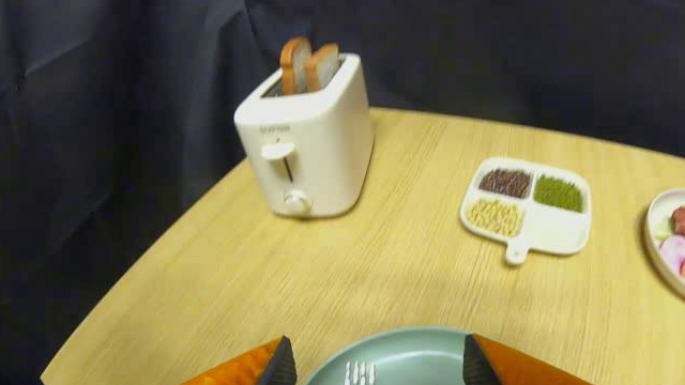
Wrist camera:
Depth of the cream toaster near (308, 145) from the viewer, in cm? approximately 38.2 cm
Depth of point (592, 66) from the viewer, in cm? approximately 46.4 cm
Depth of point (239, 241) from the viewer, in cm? approximately 46.1 cm
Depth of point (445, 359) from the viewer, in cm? approximately 26.5 cm
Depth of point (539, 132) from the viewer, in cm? approximately 56.0 cm
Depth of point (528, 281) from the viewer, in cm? approximately 32.3 cm
